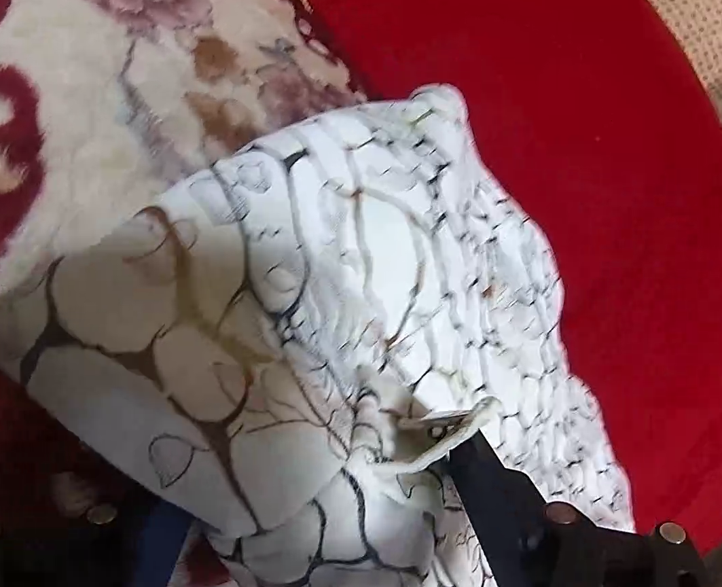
Judging by eye, the surface at (117, 368) is 0.07 meters from the camera.
distance from the surface at (117, 368) to the surface at (653, 211) is roughly 0.63 meters
The surface at (15, 452) has a depth from the camera of 0.08 meters.
